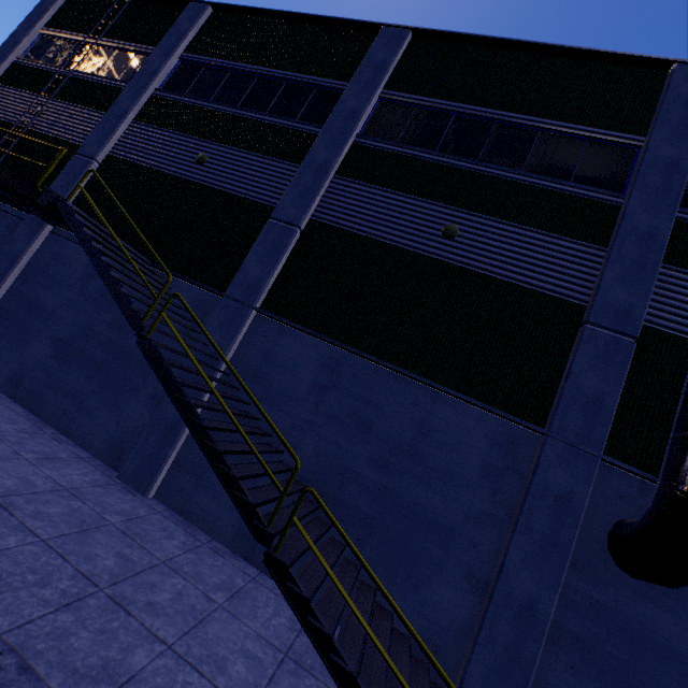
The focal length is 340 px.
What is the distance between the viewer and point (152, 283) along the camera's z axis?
8.37m

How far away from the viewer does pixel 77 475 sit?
7.23 metres

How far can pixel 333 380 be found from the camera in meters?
7.95

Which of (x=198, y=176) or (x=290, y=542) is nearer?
(x=290, y=542)

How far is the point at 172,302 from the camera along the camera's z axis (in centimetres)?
862

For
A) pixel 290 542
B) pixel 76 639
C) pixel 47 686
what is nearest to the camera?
pixel 47 686

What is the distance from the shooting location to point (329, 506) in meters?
7.16

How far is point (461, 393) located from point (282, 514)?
4.29m

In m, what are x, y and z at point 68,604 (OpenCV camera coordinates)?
(-3.38, 3.20, 4.22)

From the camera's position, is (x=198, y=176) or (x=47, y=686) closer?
(x=47, y=686)

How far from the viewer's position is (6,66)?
47.1ft

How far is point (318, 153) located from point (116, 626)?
10.7m

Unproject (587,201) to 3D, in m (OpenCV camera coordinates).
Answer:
(5.76, -3.37, 8.13)

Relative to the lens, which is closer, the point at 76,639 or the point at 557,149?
the point at 76,639

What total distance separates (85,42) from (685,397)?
73.8 feet

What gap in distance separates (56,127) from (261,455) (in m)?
14.4

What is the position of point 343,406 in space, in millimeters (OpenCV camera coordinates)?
(-12, 1412, 7723)

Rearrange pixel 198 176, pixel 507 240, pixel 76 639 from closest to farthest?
1. pixel 76 639
2. pixel 507 240
3. pixel 198 176

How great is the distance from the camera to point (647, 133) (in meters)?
8.33

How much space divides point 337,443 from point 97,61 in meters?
17.5

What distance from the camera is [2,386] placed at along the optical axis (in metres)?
9.55

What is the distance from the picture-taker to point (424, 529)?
22.1 feet

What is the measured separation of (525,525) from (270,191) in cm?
1010
